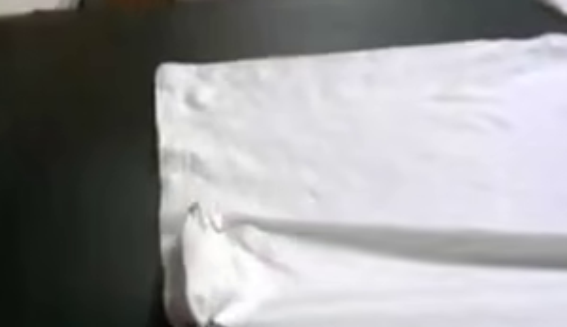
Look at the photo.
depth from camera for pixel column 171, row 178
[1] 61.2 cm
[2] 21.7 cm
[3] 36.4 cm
3
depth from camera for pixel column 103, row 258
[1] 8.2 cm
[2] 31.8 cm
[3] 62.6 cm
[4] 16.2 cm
2
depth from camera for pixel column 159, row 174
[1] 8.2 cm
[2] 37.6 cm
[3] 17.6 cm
2
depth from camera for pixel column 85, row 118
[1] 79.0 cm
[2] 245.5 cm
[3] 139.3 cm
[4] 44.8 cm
4
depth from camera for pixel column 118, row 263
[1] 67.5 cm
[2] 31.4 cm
2
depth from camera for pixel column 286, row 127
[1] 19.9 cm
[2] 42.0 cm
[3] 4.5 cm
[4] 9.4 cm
2
